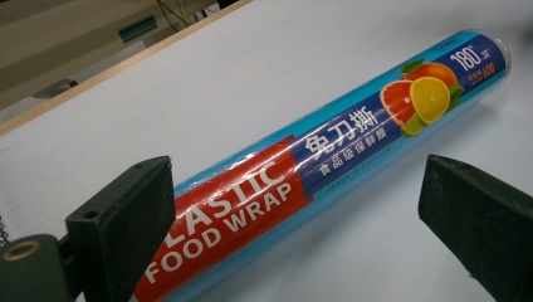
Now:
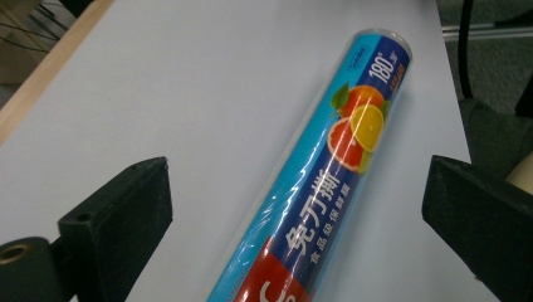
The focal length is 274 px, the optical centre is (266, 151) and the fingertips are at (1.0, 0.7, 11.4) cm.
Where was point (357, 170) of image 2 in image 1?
[401, 126]
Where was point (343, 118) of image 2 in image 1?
[406, 80]
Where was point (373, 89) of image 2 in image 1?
[449, 70]
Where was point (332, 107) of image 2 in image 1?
[399, 71]
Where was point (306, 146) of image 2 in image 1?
[359, 90]
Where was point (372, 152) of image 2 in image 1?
[426, 123]
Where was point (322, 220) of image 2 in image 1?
[346, 143]
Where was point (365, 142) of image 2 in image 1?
[419, 107]
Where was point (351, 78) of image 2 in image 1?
[429, 56]
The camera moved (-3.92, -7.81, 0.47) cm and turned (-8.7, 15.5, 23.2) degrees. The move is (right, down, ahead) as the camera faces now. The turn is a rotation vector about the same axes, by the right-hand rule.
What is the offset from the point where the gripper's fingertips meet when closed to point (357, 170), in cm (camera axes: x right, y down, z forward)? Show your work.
In image 1: (401, 126)
Lens distortion: small
Corrected for the turn = (401, 126) rotated by (8.7, -15.5, -23.2) degrees = (296, 53)
Disparity in y = 53 - 170 = -117 px
Pixels from centre = 53 - 151 = -98 px
Depth = (focal length × move down - pixels from centre × move ahead) / disparity = (274 × (-7.81) - (-98) × 0.47) / (-117) = (-2139.94 - (-46.06)) / (-117) = -2093.88 / (-117) = 17.9 cm
Right of the camera = (x - centre x) × depth / focal length = (357 - 266) × 17.9 / 274 = 5.9 cm
Down from the camera = (y - centre y) × depth / focal length = (170 - 151) × 17.9 / 274 = 1.2 cm
From the fingertips = (right, down, depth) - fingertips = (5.9, 1.2, 17.9) - (1.0, 0.7, 11.4) = (4.9, 0.5, 6.5) cm
Between the fingers? no
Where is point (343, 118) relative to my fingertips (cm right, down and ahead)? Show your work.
In image 1: (406, 80)
Lens distortion: small
Corrected for the turn = (406, 80) rotated by (8.7, -15.5, -23.2) degrees = (284, 7)
Disparity in y = 7 - 118 = -111 px
Pixels from centre = 7 - 151 = -144 px
Depth = (focal length × move down - pixels from centre × move ahead) / disparity = (274 × (-7.81) - (-144) × 0.47) / (-111) = (-2139.94 - (-67.68)) / (-111) = -2072.26 / (-111) = 18.7 cm
Right of the camera = (x - centre x) × depth / focal length = (343 - 266) × 18.7 / 274 = 5.3 cm
Down from the camera = (y - centre y) × depth / focal length = (118 - 151) × 18.7 / 274 = -2.3 cm
From the fingertips = (right, down, depth) - fingertips = (5.3, -2.3, 18.7) - (1.0, 0.7, 11.4) = (4.3, -3.0, 7.3) cm
Between the fingers? no
